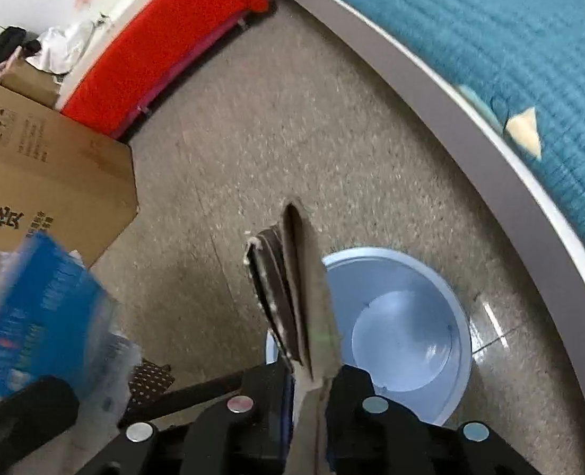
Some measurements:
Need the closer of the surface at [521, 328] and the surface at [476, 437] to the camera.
The surface at [476, 437]
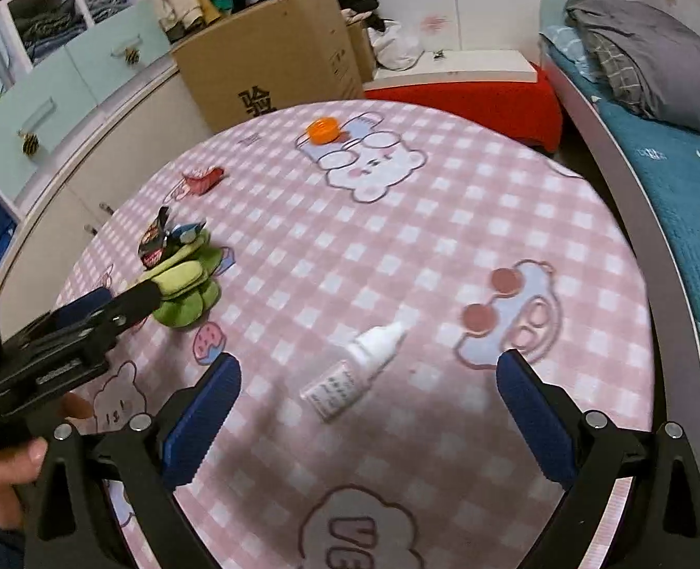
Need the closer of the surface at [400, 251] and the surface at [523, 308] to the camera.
The surface at [523, 308]
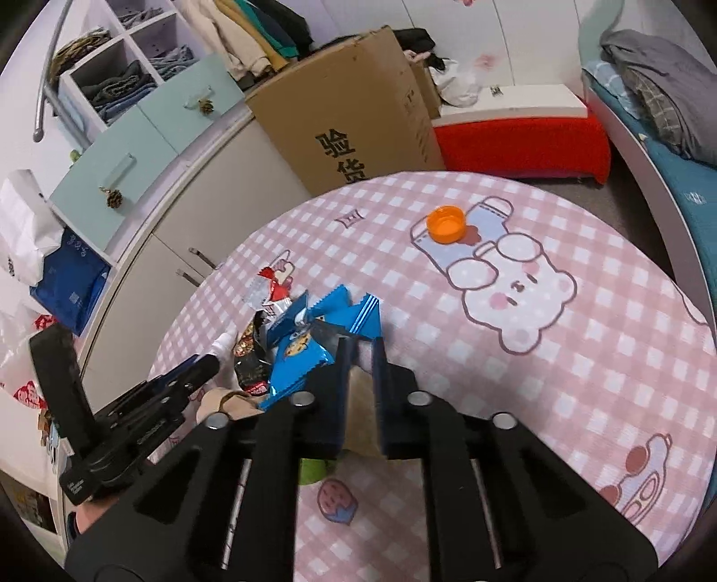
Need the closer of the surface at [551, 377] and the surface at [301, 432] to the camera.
The surface at [301, 432]
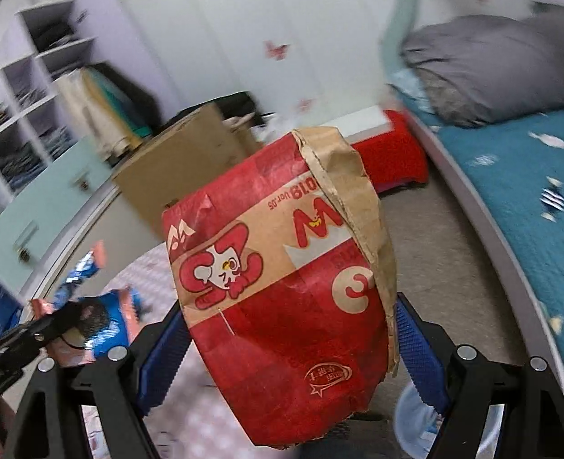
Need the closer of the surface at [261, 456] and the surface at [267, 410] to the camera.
The surface at [267, 410]
